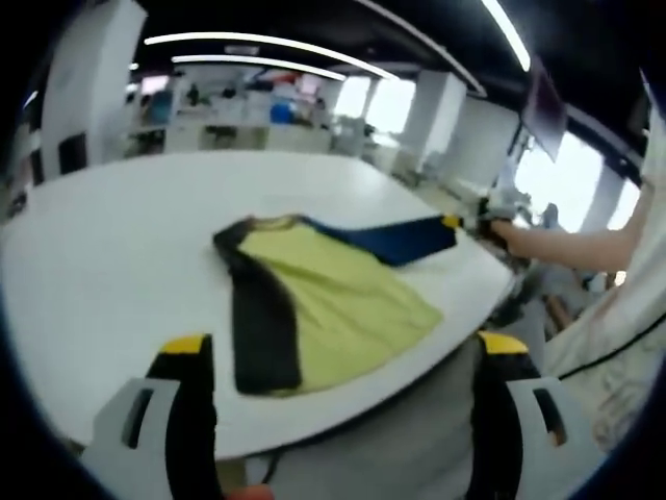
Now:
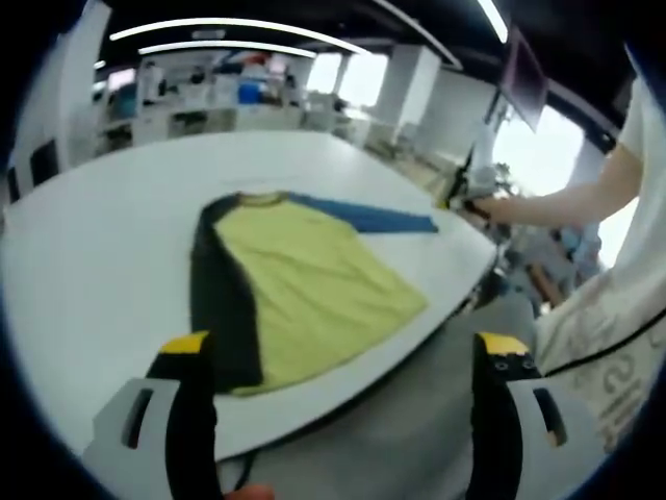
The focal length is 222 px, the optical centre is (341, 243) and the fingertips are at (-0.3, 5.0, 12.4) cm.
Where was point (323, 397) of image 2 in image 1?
[351, 401]
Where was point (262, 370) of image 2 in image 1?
[301, 374]
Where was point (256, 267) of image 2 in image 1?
[287, 281]
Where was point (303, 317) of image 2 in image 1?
[333, 328]
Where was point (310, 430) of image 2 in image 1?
[338, 432]
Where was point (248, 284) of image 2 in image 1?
[281, 296]
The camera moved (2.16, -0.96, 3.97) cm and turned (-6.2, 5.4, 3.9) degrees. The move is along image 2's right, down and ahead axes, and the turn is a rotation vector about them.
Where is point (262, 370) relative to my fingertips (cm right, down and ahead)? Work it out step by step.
In image 1: (301, 374)
Lens distortion: too large to triangulate
Depth ≈ 22.4 cm
Right of the camera ≈ -9.6 cm
Down from the camera ≈ 15.2 cm
From the fingertips = (right, down, depth) - fingertips = (-9.6, 15.2, 22.4) - (-0.3, 5.0, 12.4) = (-9.3, 10.2, 10.0) cm
Between the fingers? no
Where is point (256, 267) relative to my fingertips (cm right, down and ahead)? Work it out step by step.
In image 1: (287, 281)
Lens distortion: too large to triangulate
Depth ≈ 34.9 cm
Right of the camera ≈ -14.2 cm
Down from the camera ≈ 3.9 cm
From the fingertips = (right, down, depth) - fingertips = (-14.2, 3.9, 34.9) - (-0.3, 5.0, 12.4) = (-13.9, -1.1, 22.5) cm
Between the fingers? no
